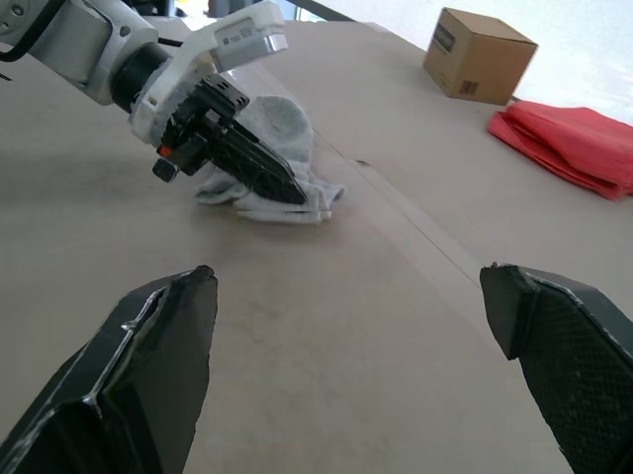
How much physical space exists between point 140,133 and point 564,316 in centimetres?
25.6

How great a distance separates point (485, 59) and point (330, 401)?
0.548 metres

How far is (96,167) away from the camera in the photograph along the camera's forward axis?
0.994 feet

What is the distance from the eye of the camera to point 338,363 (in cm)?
21.6

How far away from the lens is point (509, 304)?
85mm

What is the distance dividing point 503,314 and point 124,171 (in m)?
0.301

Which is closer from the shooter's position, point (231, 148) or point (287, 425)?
point (287, 425)

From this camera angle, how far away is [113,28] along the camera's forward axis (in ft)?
0.787

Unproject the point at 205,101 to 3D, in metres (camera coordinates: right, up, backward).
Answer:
(-0.072, 0.086, -0.247)

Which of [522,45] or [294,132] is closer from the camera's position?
[294,132]

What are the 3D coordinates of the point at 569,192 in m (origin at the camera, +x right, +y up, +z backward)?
(0.277, 0.048, -0.418)

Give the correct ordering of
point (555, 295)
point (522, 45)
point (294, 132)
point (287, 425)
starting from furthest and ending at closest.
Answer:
point (522, 45)
point (294, 132)
point (287, 425)
point (555, 295)

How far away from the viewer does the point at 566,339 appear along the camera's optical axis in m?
0.071

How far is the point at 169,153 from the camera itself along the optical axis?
0.256 m

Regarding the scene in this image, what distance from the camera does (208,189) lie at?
300 mm

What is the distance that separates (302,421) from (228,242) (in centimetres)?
13.0

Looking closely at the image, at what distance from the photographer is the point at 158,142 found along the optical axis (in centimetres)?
25.6

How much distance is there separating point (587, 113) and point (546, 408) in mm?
595

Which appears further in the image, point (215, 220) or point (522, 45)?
point (522, 45)

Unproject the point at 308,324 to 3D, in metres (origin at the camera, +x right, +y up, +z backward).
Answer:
(-0.005, -0.054, -0.233)

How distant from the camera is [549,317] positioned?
7.5 cm

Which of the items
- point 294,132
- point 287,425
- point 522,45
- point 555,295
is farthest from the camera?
point 522,45

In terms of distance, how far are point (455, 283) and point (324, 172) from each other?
154mm
